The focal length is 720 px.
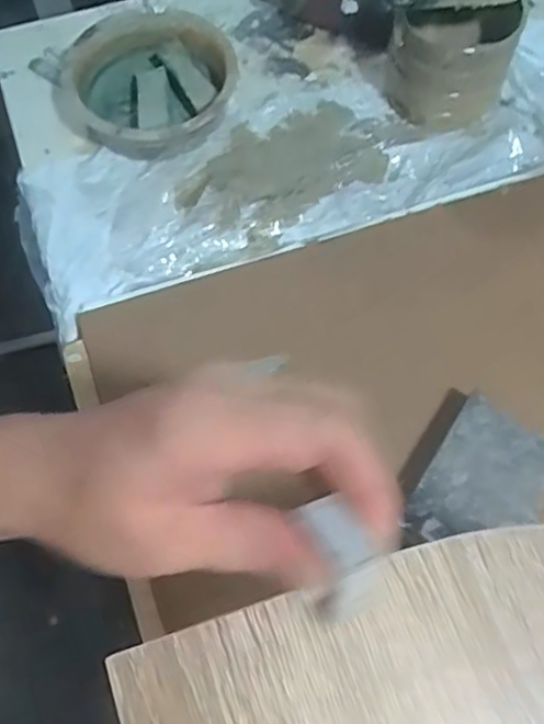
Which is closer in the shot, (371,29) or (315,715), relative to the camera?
(315,715)

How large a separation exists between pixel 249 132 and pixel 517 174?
203 millimetres

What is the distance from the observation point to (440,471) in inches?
16.39

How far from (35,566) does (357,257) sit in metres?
1.003

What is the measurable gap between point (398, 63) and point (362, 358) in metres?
0.248

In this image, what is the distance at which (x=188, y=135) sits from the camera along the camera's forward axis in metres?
0.531

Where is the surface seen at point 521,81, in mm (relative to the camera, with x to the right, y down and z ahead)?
(198, -222, 579)

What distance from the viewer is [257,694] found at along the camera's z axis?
233 mm

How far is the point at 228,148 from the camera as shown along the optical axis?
1.816 ft

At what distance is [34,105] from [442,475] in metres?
0.427

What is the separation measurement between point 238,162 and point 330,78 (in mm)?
116

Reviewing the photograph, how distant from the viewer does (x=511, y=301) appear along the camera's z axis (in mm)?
510

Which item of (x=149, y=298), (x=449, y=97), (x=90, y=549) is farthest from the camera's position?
(x=449, y=97)

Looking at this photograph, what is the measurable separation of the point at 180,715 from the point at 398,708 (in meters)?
0.072

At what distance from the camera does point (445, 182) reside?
1.774ft

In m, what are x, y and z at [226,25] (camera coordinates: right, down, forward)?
(-0.038, -0.281, 0.609)

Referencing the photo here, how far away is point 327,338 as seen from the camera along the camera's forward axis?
45.9cm

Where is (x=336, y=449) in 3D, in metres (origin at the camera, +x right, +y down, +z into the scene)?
(0.019, 0.026, 0.211)

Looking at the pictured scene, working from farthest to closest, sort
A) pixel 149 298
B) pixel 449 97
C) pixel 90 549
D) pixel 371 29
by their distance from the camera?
pixel 371 29 > pixel 449 97 > pixel 149 298 > pixel 90 549

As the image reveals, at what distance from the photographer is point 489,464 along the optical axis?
16.62 inches

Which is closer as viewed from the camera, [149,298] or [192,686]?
[192,686]

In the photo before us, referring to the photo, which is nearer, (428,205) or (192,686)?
(192,686)

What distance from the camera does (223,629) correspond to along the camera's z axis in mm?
240
